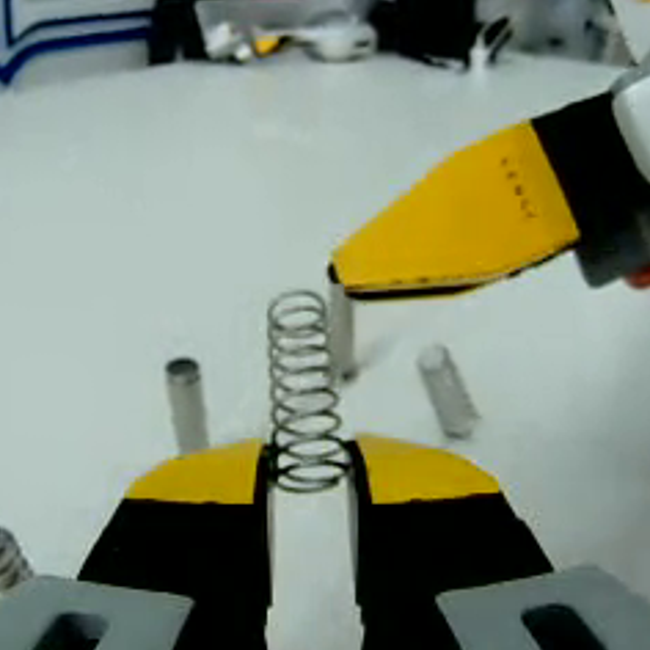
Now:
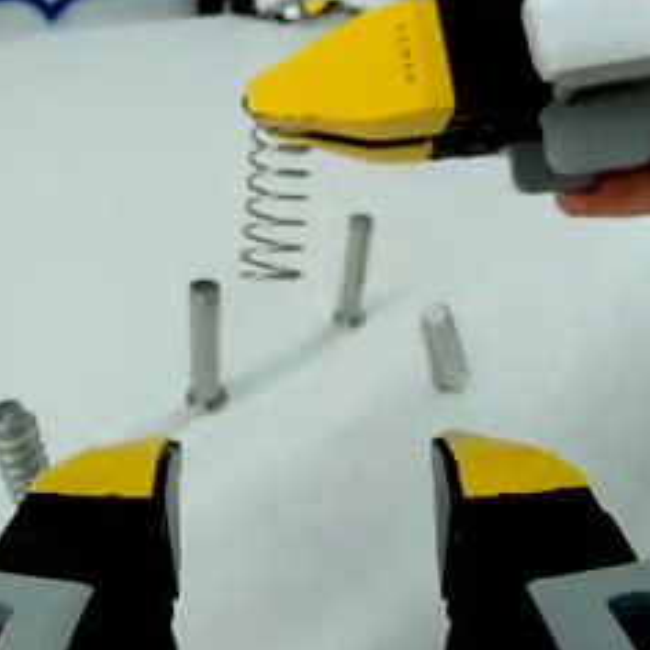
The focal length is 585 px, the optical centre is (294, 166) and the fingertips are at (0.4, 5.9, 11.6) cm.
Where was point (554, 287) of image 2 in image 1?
[554, 312]
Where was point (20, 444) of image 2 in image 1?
[0, 567]
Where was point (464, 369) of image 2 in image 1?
[472, 414]
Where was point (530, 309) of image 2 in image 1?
[531, 339]
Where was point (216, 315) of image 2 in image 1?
[197, 393]
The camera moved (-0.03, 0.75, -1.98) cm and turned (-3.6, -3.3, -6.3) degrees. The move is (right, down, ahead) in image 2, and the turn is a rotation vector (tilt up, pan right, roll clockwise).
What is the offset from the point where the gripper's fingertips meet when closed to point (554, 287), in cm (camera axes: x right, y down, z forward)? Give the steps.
In image 1: (554, 312)
Lens distortion: too large to triangulate
Depth: about 32.6 cm
Right of the camera: about 15.8 cm
Down from the camera: about 7.4 cm
Offset = (right, down, depth) - fingertips = (15.8, 7.4, 32.6) - (0.4, 5.9, 11.6) = (15.4, 1.5, 21.0) cm
Would the fingertips close on that exact spot? no
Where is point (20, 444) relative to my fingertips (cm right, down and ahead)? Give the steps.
In image 1: (0, 567)
Lens distortion: too large to triangulate
Depth: about 13.7 cm
Right of the camera: about -7.7 cm
Down from the camera: about 7.8 cm
Offset = (right, down, depth) - fingertips = (-7.7, 7.8, 13.7) - (0.4, 5.9, 11.6) = (-8.1, 1.9, 2.1) cm
Would the fingertips close on that exact spot? no
